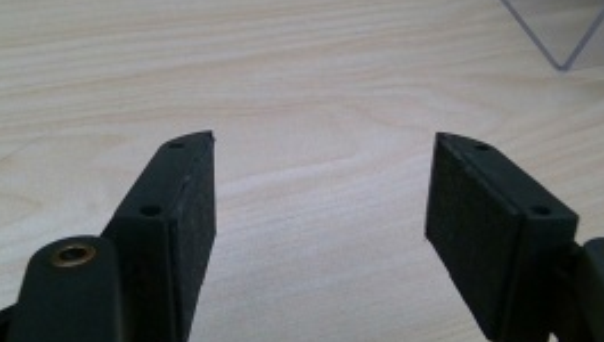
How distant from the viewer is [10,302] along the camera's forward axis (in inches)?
5.74

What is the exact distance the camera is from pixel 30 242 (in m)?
0.157

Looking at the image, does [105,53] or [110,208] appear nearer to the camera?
[110,208]

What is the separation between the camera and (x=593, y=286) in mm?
69

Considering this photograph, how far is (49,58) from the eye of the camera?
20.2 cm

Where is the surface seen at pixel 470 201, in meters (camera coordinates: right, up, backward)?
(0.032, -0.006, -0.093)

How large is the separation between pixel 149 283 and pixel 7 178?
12.1cm

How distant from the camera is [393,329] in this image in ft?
0.502

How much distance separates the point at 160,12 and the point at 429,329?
0.572 ft

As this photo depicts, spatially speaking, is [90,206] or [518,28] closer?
[90,206]

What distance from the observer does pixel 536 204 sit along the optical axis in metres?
0.081

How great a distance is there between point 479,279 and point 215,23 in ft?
0.569

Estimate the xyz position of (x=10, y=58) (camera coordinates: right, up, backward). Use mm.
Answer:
(-121, 47, -200)

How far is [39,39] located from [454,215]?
0.624 feet

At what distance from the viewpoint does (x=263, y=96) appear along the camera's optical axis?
20.1 cm

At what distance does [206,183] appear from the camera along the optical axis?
0.340 ft

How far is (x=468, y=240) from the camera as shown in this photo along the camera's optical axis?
3.70 inches

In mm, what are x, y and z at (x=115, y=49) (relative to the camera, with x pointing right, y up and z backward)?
(-80, 52, -208)

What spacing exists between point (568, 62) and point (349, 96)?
101 millimetres

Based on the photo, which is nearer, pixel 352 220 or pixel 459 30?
pixel 352 220

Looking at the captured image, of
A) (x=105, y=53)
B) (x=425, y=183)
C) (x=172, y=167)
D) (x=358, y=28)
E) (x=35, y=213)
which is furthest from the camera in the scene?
(x=358, y=28)

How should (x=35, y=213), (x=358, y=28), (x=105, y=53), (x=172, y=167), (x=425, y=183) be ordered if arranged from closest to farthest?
1. (x=172, y=167)
2. (x=35, y=213)
3. (x=425, y=183)
4. (x=105, y=53)
5. (x=358, y=28)

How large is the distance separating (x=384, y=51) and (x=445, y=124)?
46mm
